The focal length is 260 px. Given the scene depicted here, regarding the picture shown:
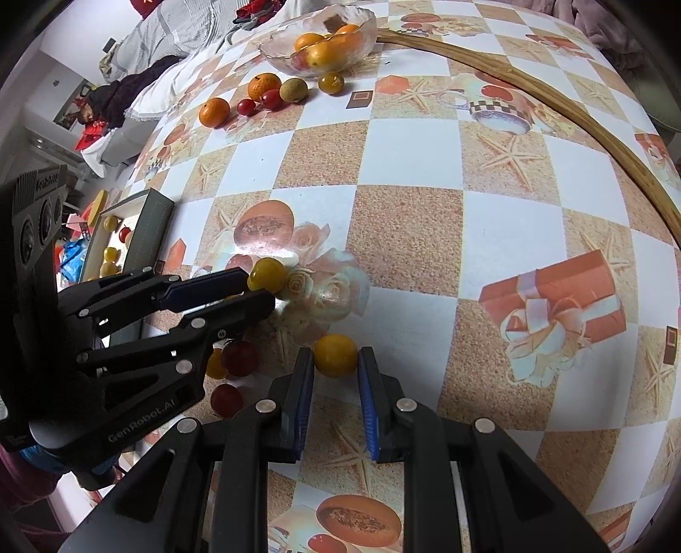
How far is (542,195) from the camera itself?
0.366ft

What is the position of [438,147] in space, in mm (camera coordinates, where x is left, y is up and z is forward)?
(-67, 92, 142)

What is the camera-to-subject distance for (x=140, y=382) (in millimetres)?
75

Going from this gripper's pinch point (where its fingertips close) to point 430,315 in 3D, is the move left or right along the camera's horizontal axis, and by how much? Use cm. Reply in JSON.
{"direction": "right", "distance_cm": 4.8}

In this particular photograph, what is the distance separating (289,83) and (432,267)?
0.20 m

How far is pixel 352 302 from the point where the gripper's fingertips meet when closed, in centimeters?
3.4

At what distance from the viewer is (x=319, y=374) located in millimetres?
140

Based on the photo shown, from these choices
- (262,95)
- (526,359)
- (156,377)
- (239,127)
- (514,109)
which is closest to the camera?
(156,377)

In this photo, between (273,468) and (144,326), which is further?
(144,326)

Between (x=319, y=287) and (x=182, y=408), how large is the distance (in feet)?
0.32

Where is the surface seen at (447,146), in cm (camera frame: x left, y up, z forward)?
(-7.4, 9.4, 13.9)

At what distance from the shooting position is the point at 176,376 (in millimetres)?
81

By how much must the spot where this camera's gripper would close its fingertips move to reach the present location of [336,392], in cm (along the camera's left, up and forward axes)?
(0.0, -1.9, 0.5)

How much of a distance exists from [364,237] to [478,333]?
0.08 m

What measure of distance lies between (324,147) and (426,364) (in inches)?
6.34

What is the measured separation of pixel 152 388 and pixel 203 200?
19.3cm

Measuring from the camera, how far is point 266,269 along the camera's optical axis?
0.479 feet

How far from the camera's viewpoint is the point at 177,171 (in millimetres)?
254

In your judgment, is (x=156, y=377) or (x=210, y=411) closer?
(x=156, y=377)

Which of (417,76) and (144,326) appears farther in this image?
(144,326)

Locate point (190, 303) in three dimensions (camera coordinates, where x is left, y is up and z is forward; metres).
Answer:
(0.086, -0.008, 0.138)

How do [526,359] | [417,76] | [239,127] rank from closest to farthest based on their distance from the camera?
[526,359], [417,76], [239,127]

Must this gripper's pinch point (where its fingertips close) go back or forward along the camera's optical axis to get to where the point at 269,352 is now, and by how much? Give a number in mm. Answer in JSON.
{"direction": "forward", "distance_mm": 25}

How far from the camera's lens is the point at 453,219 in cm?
13.1

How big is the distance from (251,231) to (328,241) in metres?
0.06

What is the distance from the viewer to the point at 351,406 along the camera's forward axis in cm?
13.0

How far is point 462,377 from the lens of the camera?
11.3 centimetres
